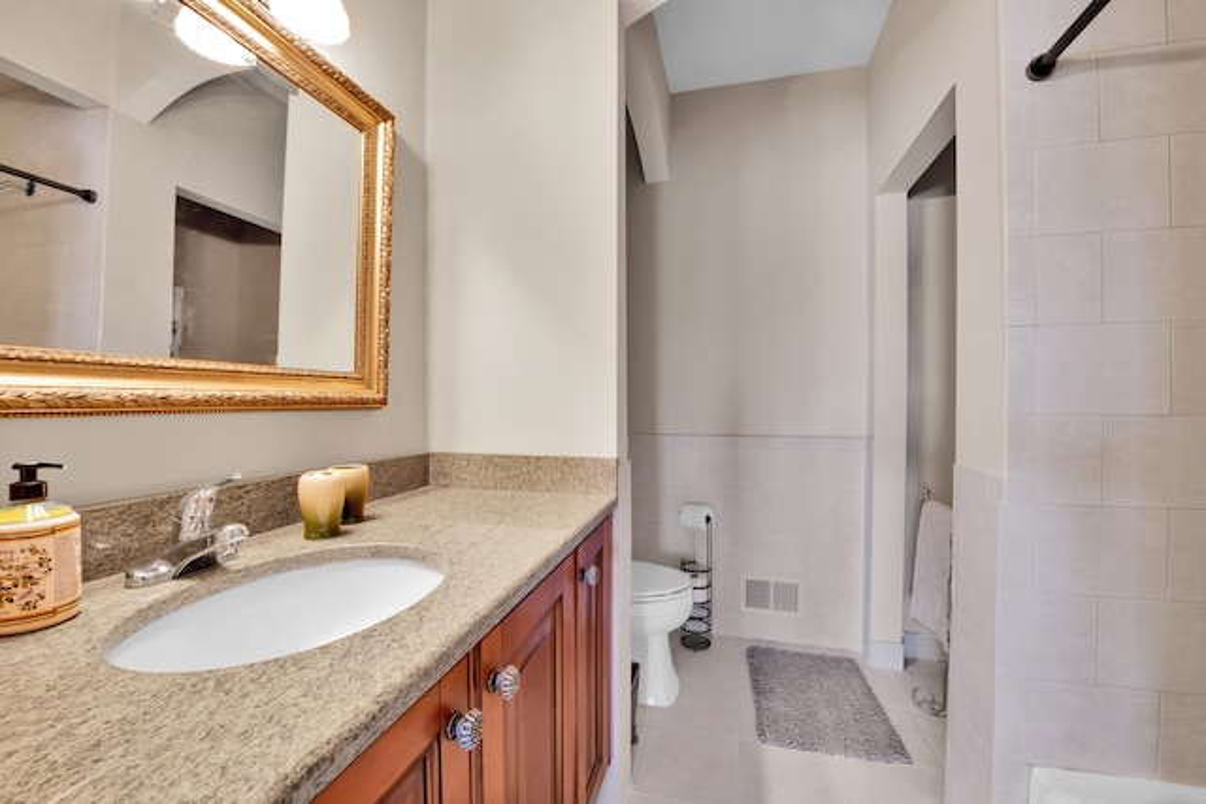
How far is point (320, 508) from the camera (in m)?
0.86
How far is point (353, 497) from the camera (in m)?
0.97
